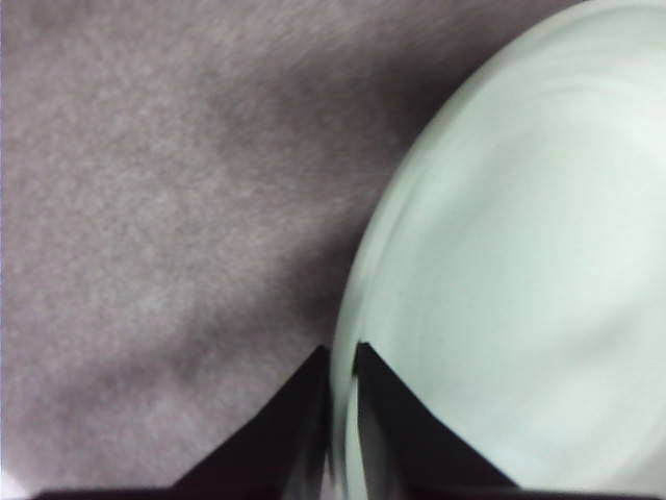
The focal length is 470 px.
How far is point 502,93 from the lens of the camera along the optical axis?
4.78 inches

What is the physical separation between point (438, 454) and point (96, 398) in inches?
4.12

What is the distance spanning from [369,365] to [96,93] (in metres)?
0.09

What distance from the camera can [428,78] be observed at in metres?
0.14

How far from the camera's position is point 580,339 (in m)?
0.17

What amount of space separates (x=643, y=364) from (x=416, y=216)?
119mm

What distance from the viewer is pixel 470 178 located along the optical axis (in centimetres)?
13.4

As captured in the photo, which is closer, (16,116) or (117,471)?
(16,116)

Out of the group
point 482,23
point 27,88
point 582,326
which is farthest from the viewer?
point 582,326

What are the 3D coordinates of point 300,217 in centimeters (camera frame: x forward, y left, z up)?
(13.6, 1.2, 0.9)

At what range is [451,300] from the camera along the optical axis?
0.475 ft

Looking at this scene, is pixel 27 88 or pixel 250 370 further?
pixel 250 370

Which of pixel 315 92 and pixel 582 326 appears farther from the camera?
pixel 582 326

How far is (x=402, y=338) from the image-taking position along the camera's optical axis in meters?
0.14

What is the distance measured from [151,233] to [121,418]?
56 mm

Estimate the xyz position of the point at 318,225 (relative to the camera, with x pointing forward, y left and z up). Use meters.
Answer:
(0.138, 0.007, 0.007)

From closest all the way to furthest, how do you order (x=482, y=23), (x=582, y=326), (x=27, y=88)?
(x=27, y=88) → (x=482, y=23) → (x=582, y=326)

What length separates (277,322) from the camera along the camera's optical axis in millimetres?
143

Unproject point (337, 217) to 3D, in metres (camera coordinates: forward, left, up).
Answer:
(0.139, 0.001, 0.009)

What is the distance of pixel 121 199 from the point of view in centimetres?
12.3

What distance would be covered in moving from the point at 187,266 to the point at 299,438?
68 millimetres

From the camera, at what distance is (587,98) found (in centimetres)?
13.4

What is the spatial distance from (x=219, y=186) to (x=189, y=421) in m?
0.07
